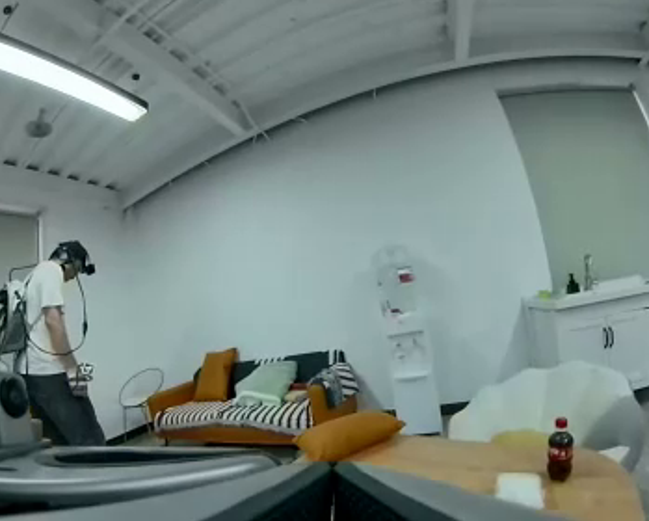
**Question:** Depth reading at the spot at pixel (378, 399)? In metres, please. Reply in plain English.
**Answer:** The z-distance from the camera to the spot at pixel (378, 399) is 1.98 m.

**Question:** How far do you reckon the spot at pixel (207, 361) is from the spot at pixel (291, 309)? In metres, please. Reply in plain English.
**Answer:** A straight line from the spot at pixel (207, 361) to the spot at pixel (291, 309) would be 0.96 m long.

**Question:** I want to know how far the spot at pixel (398, 203) is from the camera. In metres, please. Reply in plain English.
**Answer:** In this image, the depth of the spot at pixel (398, 203) is roughly 2.14 m.

**Question:** depth check: the spot at pixel (291, 309) vs the spot at pixel (540, 393), which is farther
Reply in plain English.
**Answer:** Of the spot at pixel (291, 309) and the spot at pixel (540, 393), the more remote from the camera is the spot at pixel (291, 309).

**Question:** How far back from the lens is the spot at pixel (97, 237)? In metres, please. Reply in plain English.
**Answer:** The picture puts the spot at pixel (97, 237) at a depth of 2.71 m.

**Question:** How far does the camera sit from the spot at pixel (346, 283)? In metres, please. Reply in plain English.
**Answer:** The range from the camera to the spot at pixel (346, 283) is 2.19 m.

**Question:** How far are the spot at pixel (97, 237) and the spot at pixel (346, 283) from each other? In metres, please. Reply in plain English.
**Answer:** Between the spot at pixel (97, 237) and the spot at pixel (346, 283), the distance is 2.76 m.

